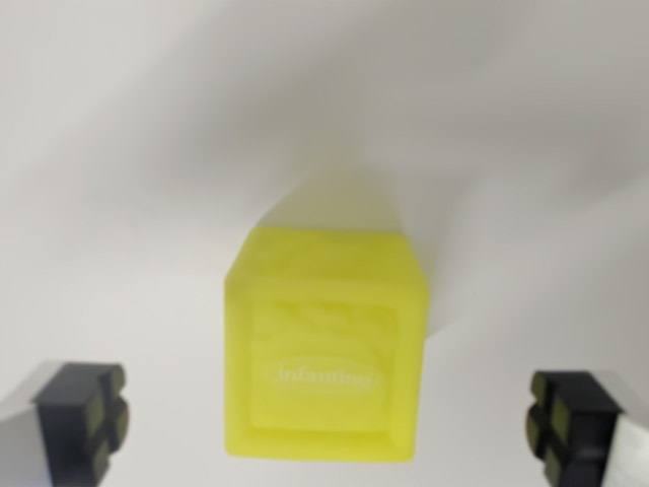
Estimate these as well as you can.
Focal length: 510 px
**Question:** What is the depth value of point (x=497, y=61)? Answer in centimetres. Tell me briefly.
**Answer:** Approximately 16.8 centimeters.

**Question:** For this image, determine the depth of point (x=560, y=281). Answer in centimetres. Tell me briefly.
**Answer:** 18.9 centimeters from the camera.

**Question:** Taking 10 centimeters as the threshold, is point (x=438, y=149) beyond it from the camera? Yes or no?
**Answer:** yes

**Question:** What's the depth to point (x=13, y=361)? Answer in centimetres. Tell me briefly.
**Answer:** It's 20.2 centimeters away.

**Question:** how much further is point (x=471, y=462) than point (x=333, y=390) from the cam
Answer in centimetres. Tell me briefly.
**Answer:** 7.2 centimeters.

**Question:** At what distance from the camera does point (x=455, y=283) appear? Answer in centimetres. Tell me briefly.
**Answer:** Point (x=455, y=283) sits about 19.0 centimeters away.

